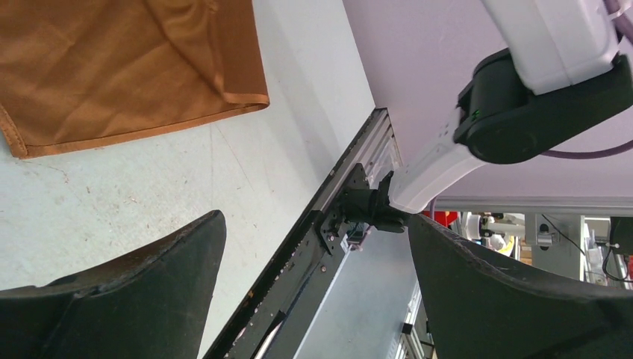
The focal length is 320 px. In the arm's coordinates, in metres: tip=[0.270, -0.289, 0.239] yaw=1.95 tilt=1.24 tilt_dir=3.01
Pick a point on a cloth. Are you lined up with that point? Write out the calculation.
Cloth: at (124, 70)
Spot straight below the gripper: (102, 215)
Gap right in the picture ~ 0.009 m
Gap up in the picture ~ 0.134 m
Picture right, in the arm's axes = (cos(yaw), sin(yaw)) = (cos(1.95), sin(1.95)) = (-0.370, 0.929)
Picture up, in the arm's axes = (-sin(yaw), cos(yaw)) = (-0.929, -0.370)
Move = gap right * picture right + gap up * picture up = 0.009 * (-0.370, 0.929) + 0.134 * (-0.929, -0.370) = (-0.128, -0.041) m
New position = tip + move = (0.270, -0.289) + (-0.128, -0.041) = (0.142, -0.330) m
Distance to move = sqrt((-0.128)**2 + (-0.041)**2) = 0.134 m
Lined up (within 0.02 m)? 0.134 >= 0.02, so no
